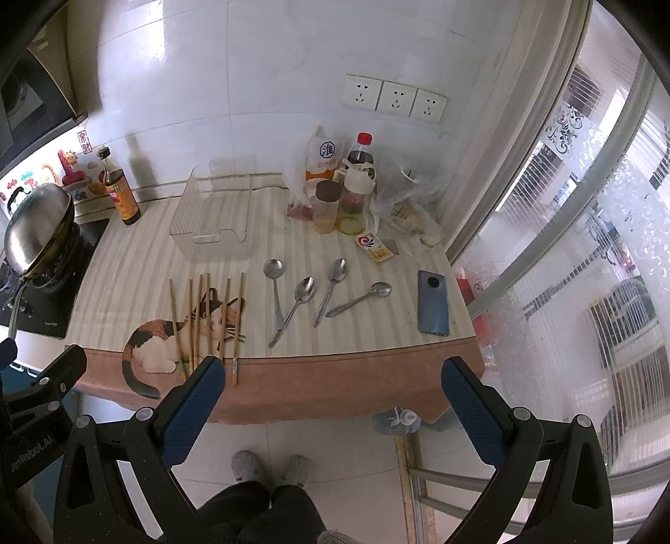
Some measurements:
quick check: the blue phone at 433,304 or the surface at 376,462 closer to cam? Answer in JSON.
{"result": "blue phone at 433,304"}

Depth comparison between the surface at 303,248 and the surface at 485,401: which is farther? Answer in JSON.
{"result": "surface at 303,248"}

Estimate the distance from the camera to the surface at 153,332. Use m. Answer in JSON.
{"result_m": 0.429}

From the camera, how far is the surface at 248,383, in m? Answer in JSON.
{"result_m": 0.414}

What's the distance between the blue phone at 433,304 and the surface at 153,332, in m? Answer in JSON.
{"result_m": 0.601}

